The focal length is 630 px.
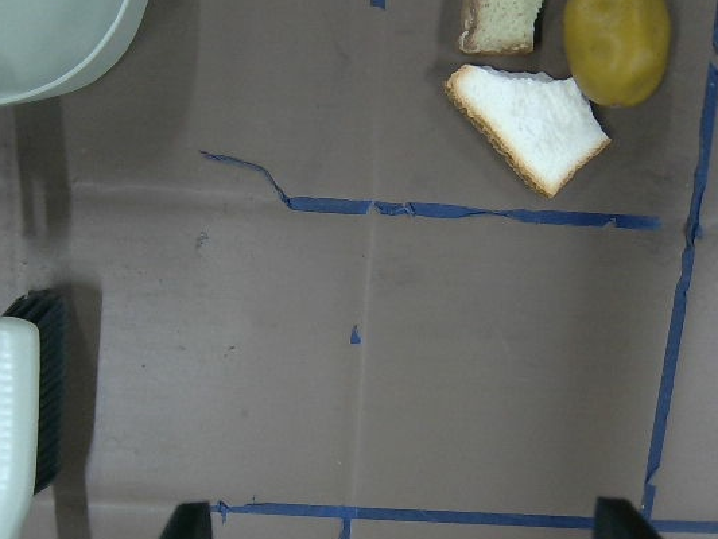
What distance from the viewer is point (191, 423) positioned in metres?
0.476

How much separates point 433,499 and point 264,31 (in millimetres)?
369

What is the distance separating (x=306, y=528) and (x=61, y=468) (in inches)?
7.76

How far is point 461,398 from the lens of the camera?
1.562 ft

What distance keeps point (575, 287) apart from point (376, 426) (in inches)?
7.18

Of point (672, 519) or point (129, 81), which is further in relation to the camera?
point (672, 519)

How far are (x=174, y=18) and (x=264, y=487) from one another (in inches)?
13.75

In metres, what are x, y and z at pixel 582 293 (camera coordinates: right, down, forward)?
(0.166, 0.018, 0.466)

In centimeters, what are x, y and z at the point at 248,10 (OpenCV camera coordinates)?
(-7.5, -17.6, 43.1)

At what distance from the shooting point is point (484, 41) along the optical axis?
422mm

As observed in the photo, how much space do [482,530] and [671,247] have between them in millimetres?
261

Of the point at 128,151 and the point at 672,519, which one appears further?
the point at 672,519

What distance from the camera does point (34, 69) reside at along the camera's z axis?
0.432 meters

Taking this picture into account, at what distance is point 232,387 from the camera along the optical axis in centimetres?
47.2

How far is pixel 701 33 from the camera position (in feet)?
1.444

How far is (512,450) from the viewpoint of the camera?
1.586ft

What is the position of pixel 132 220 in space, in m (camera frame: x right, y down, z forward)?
(-0.163, -0.035, 0.451)

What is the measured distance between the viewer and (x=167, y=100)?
43.9 centimetres

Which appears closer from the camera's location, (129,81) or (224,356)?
(129,81)

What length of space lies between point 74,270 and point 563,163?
0.358m

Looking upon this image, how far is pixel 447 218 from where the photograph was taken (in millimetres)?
456
